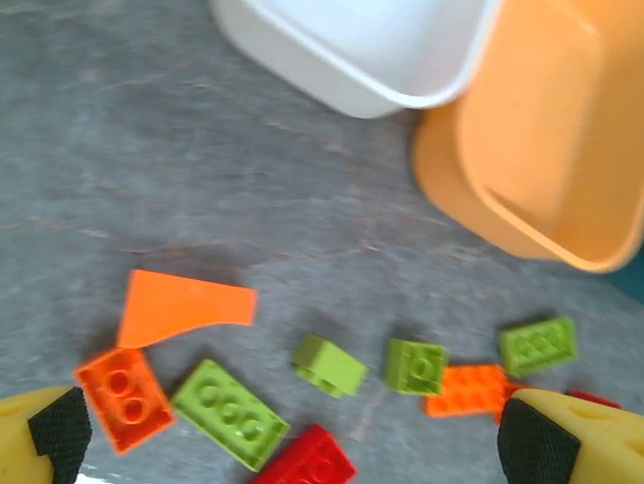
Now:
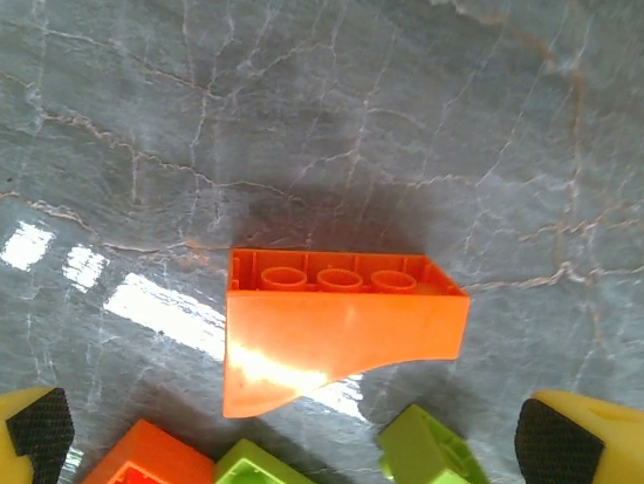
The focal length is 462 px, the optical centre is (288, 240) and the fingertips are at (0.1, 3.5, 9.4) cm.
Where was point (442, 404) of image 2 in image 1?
[321, 332]
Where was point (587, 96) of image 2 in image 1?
[347, 160]
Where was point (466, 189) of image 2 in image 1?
[304, 206]
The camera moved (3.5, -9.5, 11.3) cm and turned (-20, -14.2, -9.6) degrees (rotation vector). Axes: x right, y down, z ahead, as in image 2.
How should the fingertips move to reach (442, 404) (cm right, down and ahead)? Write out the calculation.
In image 1: (321, 332)
Lens distortion: small
Corrected for the turn = (321, 332) rotated by (20, 14.2, 9.6) degrees = (437, 184)
Parallax in y = 184 - 404 = -220 px
Pixels from centre = 184 - 240 = -56 px
Depth = (focal length * move down - pixels from centre * move ahead) / parallax = (462 * (-9.5) - (-56) * 11.3) / (-220) = (-4389 - (-632.8)) / (-220) = -3756.2 / (-220) = 17.1 cm
Right of the camera = (x - centre x) * depth / focal length = (442 - 288) * 17.1 / 462 = 5.7 cm
Down from the camera = (y - centre y) * depth / focal length = (404 - 240) * 17.1 / 462 = 6.1 cm
Offset = (right, down, depth) - fingertips = (5.7, 6.1, 17.1) - (0.1, 3.5, 9.4) = (5.6, 2.6, 7.7) cm
Would closing now pinch that exact spot? no
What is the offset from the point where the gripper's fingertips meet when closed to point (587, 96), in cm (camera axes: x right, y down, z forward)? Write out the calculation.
In image 1: (347, 160)
Lens distortion: small
Corrected for the turn = (347, 160) rotated by (20, 14.2, 9.6) degrees = (519, -14)
Parallax in y = -14 - 96 = -110 px
Pixels from centre = -14 - 240 = -254 px
Depth = (focal length * move down - pixels from centre * move ahead) / parallax = (462 * (-9.5) - (-254) * 11.3) / (-110) = (-4389 - (-2870.2)) / (-110) = -1518.8 / (-110) = 13.8 cm
Right of the camera = (x - centre x) * depth / focal length = (587 - 288) * 13.8 / 462 = 8.9 cm
Down from the camera = (y - centre y) * depth / focal length = (96 - 240) * 13.8 / 462 = -4.3 cm
Offset = (right, down, depth) - fingertips = (8.9, -4.3, 13.8) - (0.1, 3.5, 9.4) = (8.8, -7.8, 4.4) cm
Would closing now pinch that exact spot? no
